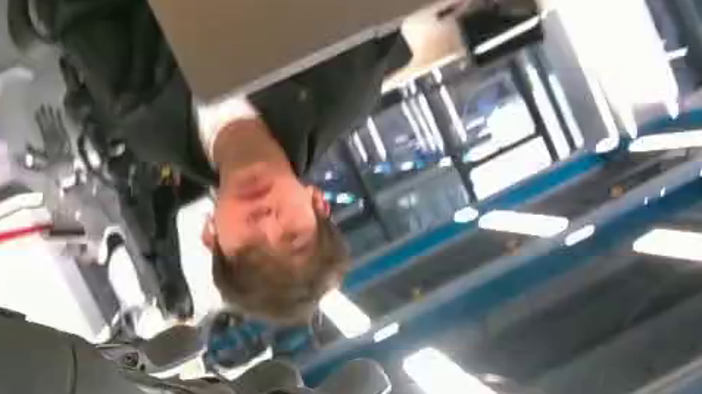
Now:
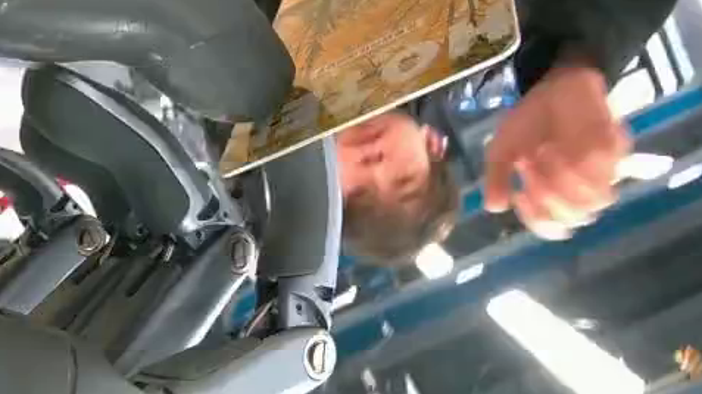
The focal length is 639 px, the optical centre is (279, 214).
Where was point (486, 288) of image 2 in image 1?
[402, 346]
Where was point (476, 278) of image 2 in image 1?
[392, 336]
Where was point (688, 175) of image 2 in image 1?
[581, 234]
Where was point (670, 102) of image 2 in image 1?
[564, 166]
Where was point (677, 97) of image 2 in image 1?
[570, 161]
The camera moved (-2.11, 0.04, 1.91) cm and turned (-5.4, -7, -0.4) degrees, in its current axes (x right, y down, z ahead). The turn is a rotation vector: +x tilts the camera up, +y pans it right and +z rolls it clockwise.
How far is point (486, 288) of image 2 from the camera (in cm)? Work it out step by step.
Match in image 1: (402, 346)
Lens distortion: small
With the camera's turn undone = (402, 346) rotated by (5.4, 7, 0.4) degrees = (482, 288)
Shift in x = 482 - 486 = -4 px, too small to triangulate
Estimated depth ≈ 428.0 cm
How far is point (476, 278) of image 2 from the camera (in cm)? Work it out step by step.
Match in image 1: (392, 336)
Lens distortion: small
With the camera's turn undone = (392, 336) rotated by (5.4, 7, 0.4) degrees = (472, 278)
Shift in x = 472 - 476 = -4 px, too small to triangulate
Estimated depth ≈ 422.2 cm
